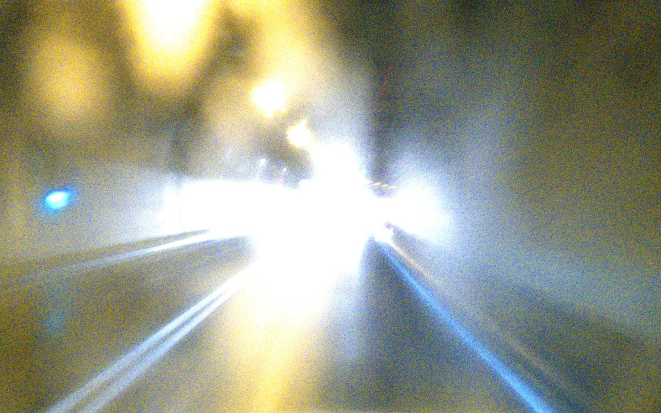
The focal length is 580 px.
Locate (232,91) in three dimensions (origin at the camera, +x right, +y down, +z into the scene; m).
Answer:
(-3.20, -3.59, 18.89)

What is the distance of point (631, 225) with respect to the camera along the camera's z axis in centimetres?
645

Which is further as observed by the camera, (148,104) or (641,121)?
(148,104)

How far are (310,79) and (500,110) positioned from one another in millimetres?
7492

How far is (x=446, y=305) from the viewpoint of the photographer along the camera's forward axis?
28.5 feet

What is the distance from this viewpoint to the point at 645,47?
5968 mm

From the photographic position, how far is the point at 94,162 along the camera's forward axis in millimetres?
16910

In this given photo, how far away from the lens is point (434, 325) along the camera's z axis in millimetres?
7322

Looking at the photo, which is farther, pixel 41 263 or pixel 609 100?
pixel 41 263

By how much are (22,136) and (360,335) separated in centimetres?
991

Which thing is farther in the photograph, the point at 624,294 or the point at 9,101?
the point at 9,101

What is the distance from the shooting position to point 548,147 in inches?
357

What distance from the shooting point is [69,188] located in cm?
1551

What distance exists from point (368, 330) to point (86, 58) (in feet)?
33.5

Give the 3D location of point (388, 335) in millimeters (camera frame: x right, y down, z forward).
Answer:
(689, 1467, 6875)

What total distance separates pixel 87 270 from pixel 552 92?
10.1 metres

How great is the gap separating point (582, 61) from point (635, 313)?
3.23 meters

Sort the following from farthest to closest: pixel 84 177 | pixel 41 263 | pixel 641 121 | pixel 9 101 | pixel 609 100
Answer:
pixel 84 177, pixel 41 263, pixel 9 101, pixel 609 100, pixel 641 121

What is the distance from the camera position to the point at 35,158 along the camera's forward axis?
535 inches

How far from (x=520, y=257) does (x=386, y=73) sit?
26.6ft

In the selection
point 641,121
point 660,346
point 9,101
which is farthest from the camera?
point 9,101

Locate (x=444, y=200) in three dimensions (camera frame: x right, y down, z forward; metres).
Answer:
(3.65, -0.17, 18.38)

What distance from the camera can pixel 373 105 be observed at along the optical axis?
22.0m
